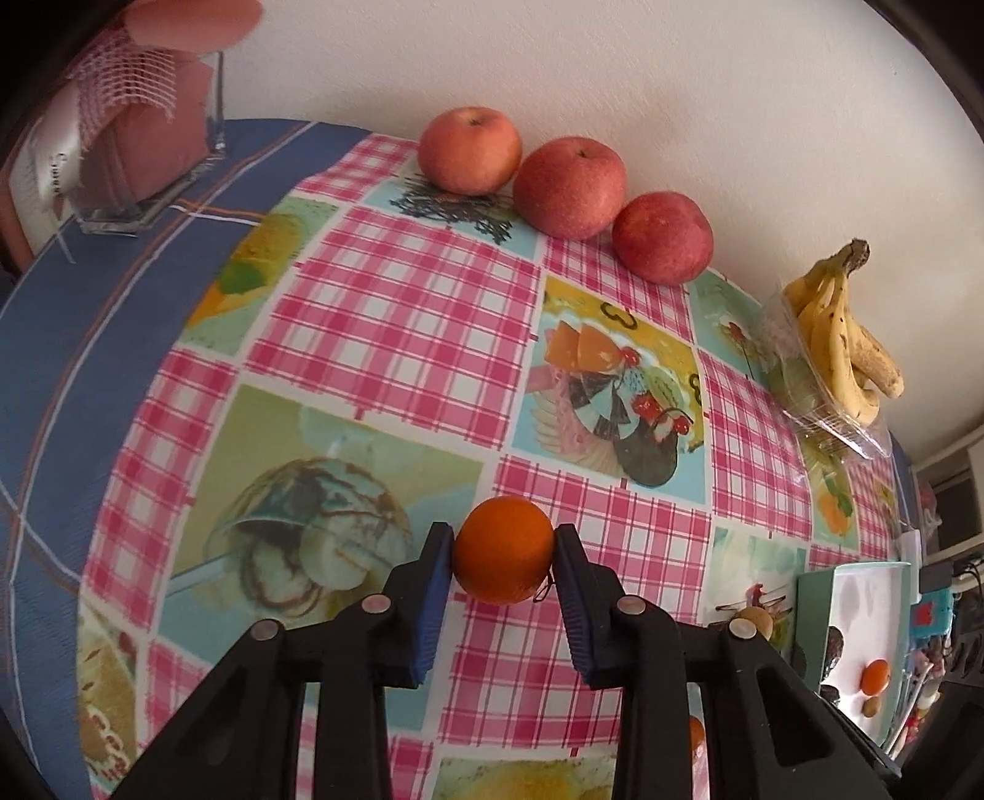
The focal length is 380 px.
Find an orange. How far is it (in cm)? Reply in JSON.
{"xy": [503, 545], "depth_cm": 10.8}
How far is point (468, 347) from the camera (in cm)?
17.0
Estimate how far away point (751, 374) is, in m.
0.255
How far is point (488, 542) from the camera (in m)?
0.109
